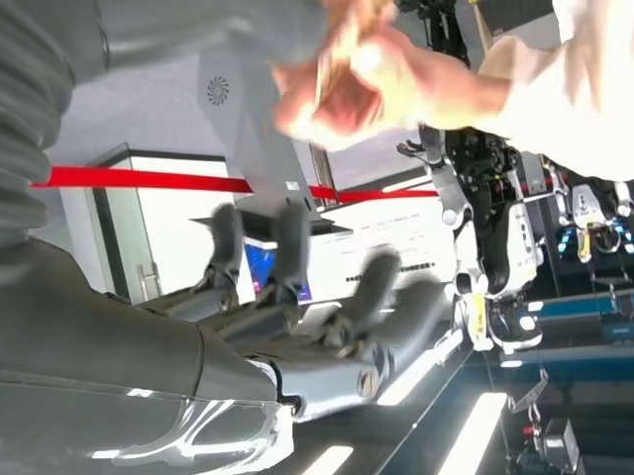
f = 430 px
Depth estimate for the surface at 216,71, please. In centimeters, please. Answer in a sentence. Measured from the camera, the surface at 216,71 is 138.8cm away.
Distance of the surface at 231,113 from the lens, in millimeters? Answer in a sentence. Looking through the camera, the surface at 231,113 is about 1369mm away.
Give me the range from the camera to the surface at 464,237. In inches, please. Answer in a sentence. The distance between the lens and the surface at 464,237 is 66.7in.
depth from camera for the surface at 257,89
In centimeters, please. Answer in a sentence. The surface at 257,89 has a depth from the camera of 134.2cm.
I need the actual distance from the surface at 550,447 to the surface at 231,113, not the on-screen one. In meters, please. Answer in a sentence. From the surface at 550,447 to the surface at 231,113 it is 1.848m.
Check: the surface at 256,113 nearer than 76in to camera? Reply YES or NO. YES
